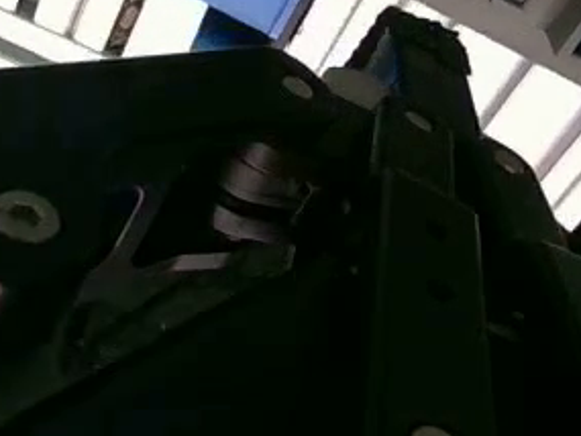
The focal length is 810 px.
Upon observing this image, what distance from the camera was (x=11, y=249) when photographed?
72mm

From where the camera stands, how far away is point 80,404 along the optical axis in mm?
67

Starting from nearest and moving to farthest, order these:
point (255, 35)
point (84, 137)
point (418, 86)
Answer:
point (84, 137) → point (418, 86) → point (255, 35)

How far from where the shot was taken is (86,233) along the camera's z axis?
7.7cm

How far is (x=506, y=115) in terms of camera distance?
35.9cm

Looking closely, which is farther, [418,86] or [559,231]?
[418,86]

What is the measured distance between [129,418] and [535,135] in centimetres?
32.6

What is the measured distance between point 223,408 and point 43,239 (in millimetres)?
22

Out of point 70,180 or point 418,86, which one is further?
point 418,86

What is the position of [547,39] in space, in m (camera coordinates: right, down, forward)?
(0.106, -0.073, 0.321)

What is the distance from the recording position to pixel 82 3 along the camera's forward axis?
34.5 cm

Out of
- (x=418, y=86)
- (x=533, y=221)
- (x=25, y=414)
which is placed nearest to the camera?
(x=25, y=414)

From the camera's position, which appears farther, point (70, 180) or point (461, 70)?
point (461, 70)

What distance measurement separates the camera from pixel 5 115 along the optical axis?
85mm

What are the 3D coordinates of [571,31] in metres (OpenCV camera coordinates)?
(0.109, -0.072, 0.299)

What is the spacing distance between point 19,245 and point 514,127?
31.9cm

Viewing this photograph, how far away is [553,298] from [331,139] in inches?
1.43

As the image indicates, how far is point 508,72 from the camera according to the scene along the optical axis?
345mm

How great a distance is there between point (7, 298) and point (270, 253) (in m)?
0.044

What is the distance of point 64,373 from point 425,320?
0.034m

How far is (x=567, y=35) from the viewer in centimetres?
30.1

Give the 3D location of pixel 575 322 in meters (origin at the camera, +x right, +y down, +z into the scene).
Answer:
(0.031, 0.011, 0.088)

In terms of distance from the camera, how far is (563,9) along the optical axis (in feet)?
1.010
